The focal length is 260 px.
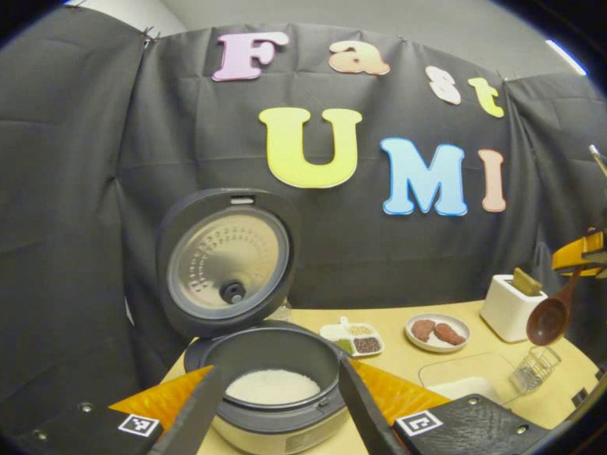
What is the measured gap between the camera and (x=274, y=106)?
32.28 inches

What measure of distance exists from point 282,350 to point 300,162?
2.181 ft

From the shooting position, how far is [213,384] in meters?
0.115

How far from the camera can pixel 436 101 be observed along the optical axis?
85.1cm

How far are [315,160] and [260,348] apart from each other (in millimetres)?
689

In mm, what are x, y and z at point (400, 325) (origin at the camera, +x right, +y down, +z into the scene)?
(324, 353, 720)

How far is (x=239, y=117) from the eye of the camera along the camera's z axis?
0.813 m

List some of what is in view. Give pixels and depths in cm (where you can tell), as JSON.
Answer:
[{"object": "white toaster", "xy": [509, 309]}, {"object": "wire chopstick holder", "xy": [535, 368]}, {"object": "rice cooker", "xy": [279, 398], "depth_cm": 34.0}, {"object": "clear container", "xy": [468, 370]}]

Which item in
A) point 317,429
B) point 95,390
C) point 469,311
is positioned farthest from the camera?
point 469,311

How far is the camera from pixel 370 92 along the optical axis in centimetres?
83.9

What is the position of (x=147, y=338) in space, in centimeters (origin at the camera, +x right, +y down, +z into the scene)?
(-66.3, 53.1, 81.9)

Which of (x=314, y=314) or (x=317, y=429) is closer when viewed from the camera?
(x=317, y=429)

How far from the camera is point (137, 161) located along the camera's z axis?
76.5 cm

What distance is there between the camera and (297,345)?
423 millimetres

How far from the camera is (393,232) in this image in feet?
2.914

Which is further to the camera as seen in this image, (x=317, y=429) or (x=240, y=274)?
(x=240, y=274)

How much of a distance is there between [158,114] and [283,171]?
1.863ft

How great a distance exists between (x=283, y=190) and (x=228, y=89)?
20.19 inches
